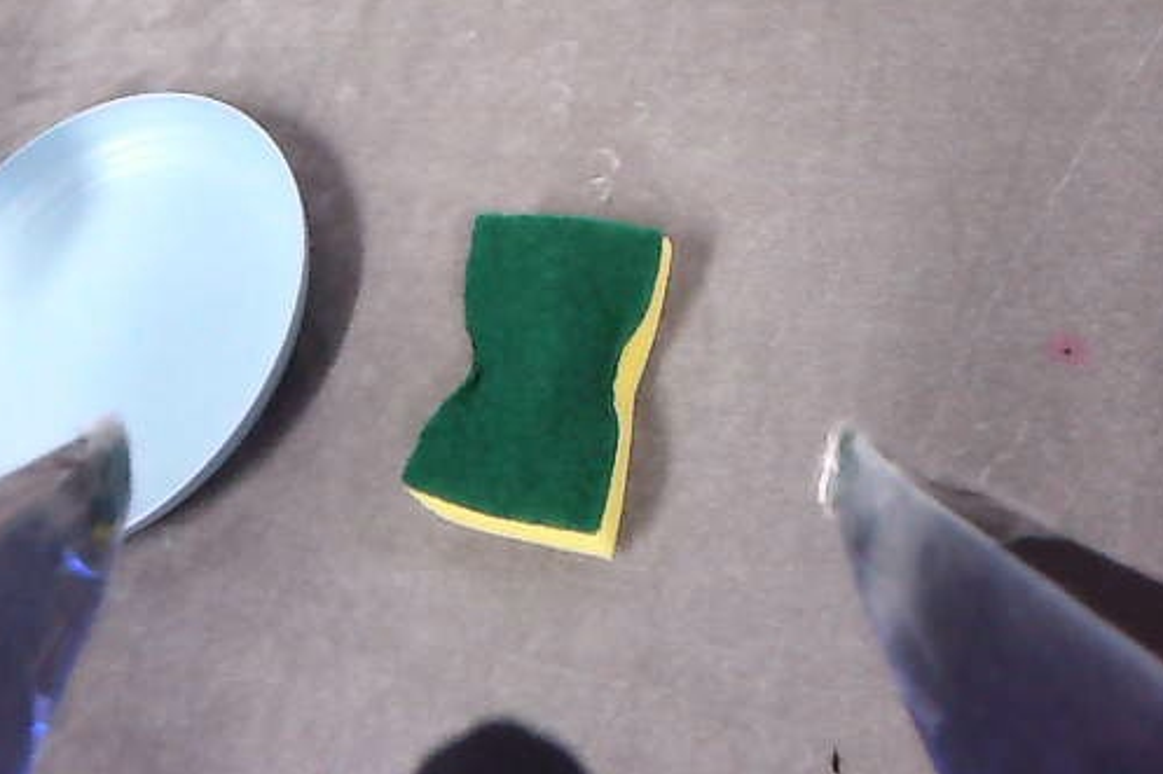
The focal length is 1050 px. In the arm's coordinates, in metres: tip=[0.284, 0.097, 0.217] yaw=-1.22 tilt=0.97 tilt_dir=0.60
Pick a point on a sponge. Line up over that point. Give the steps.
Sponge: pixel (541, 379)
Spot straight below the gripper: (720, 711)
Error right in the image ~ -0.039 m
Error up in the image ~ 0.090 m
Image right, in the arm's axes = (cos(yaw), sin(yaw)) = (cos(-1.22), sin(-1.22)) = (0.344, -0.939)
Image up, in the arm's axes = (-sin(yaw), cos(yaw)) = (0.939, 0.344)
Move = error right * image right + error up * image up = -0.039 * (0.344, -0.939) + 0.090 * (0.939, 0.344) = (0.071, 0.068) m
Goal = tip + move = (0.284, 0.097) + (0.071, 0.068) = (0.355, 0.165) m
Distance to move = sqrt(0.071**2 + 0.068**2) = 0.098 m
Lined up before the move (within 0.02 m)? 0.098 >= 0.02, so no
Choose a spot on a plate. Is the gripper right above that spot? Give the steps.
Plate: pixel (90, 300)
Spot straight below the gripper: (720, 711)
Error right in the image ~ -0.244 m
Error up in the image ~ 0.169 m
Image right, in the arm's axes = (cos(yaw), sin(yaw)) = (cos(-1.22), sin(-1.22)) = (0.344, -0.939)
Image up, in the arm's axes = (-sin(yaw), cos(yaw)) = (0.939, 0.344)
Move = error right * image right + error up * image up = -0.244 * (0.344, -0.939) + 0.169 * (0.939, 0.344) = (0.075, 0.287) m
Goal = tip + move = (0.284, 0.097) + (0.075, 0.287) = (0.359, 0.384) m
Distance to move = sqrt(0.075**2 + 0.287**2) = 0.297 m
Lined up (within 0.02 m)? 0.297 >= 0.02, so no
